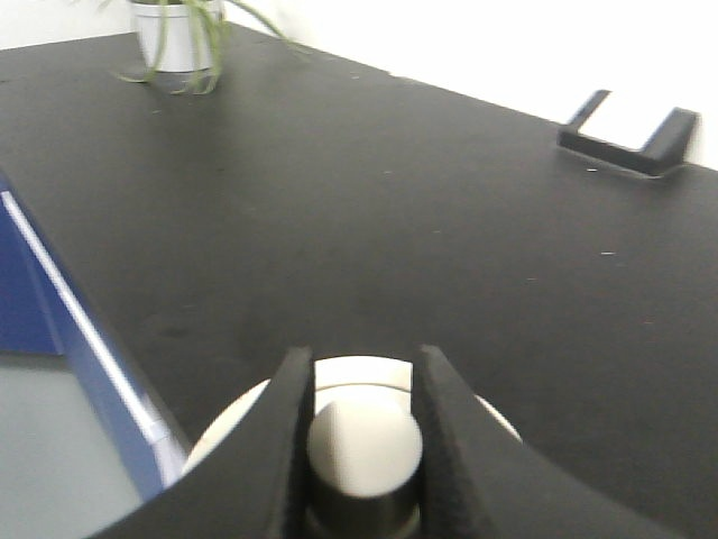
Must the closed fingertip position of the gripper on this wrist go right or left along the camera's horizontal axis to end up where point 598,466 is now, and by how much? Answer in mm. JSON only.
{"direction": "right", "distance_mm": 153}

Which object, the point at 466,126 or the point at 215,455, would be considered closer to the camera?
the point at 215,455

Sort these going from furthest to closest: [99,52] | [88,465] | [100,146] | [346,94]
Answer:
[99,52] → [88,465] → [346,94] → [100,146]

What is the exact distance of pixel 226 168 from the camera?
0.75 metres

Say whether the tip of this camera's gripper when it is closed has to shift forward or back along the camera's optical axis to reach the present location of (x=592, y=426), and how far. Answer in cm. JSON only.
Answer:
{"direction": "forward", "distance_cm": 26.5}

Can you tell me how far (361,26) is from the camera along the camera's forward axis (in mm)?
1198

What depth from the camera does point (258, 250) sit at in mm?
578

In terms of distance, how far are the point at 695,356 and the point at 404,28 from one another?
864mm

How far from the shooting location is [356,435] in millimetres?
105

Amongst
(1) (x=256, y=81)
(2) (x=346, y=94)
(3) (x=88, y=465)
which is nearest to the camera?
(2) (x=346, y=94)

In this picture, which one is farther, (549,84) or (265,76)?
(265,76)

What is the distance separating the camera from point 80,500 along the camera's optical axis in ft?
3.69

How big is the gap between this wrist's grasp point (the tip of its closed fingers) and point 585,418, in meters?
0.33

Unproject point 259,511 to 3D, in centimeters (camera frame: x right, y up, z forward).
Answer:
(-1.1, -3.0, 6.4)

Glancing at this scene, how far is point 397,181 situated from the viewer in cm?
72.1

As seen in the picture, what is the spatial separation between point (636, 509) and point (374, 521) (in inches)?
11.95

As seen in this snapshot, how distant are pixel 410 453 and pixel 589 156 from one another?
765 millimetres

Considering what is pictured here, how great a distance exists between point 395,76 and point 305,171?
1.617ft

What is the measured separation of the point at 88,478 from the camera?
1167mm

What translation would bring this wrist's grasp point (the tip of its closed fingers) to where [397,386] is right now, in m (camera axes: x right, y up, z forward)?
(0.010, -0.004, 0.019)

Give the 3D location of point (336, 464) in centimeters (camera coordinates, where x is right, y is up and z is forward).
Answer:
(-0.4, -3.8, 10.1)

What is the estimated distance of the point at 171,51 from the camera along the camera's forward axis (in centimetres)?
109.9

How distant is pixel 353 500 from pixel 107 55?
139.8cm

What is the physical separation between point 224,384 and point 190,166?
42.3 centimetres

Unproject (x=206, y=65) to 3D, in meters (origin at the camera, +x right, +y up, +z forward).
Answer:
(-0.307, 0.379, 1.129)

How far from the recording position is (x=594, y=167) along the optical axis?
0.75 meters

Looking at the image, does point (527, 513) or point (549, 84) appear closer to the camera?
point (527, 513)
